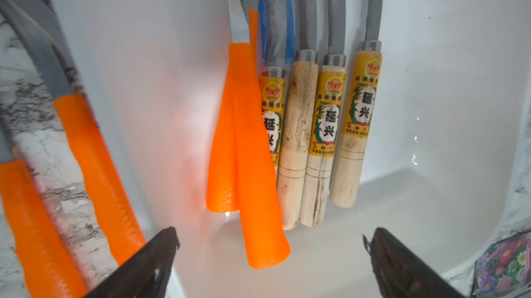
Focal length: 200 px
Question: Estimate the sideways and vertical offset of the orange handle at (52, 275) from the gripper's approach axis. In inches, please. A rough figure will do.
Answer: left 6 inches and down 3 inches

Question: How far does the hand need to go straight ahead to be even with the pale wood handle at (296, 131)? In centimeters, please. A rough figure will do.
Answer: 7 centimeters

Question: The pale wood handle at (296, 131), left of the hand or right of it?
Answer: right

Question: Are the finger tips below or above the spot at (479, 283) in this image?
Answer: above

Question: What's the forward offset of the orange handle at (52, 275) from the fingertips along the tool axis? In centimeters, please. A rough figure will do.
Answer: 2 centimeters

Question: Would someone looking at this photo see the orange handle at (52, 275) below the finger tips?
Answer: yes

